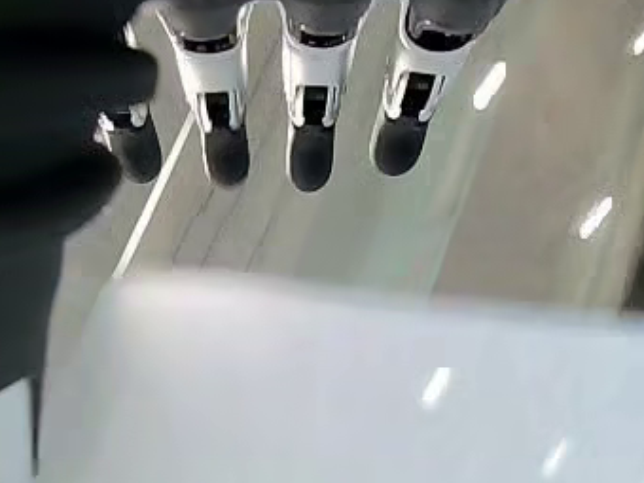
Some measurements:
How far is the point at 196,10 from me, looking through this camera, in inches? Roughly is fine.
About 4in

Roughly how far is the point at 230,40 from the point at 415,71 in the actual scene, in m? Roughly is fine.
About 0.05m

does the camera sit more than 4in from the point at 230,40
Yes

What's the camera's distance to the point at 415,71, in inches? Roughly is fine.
About 6in

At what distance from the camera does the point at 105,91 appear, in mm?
About 60mm

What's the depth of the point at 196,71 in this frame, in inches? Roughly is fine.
About 6in

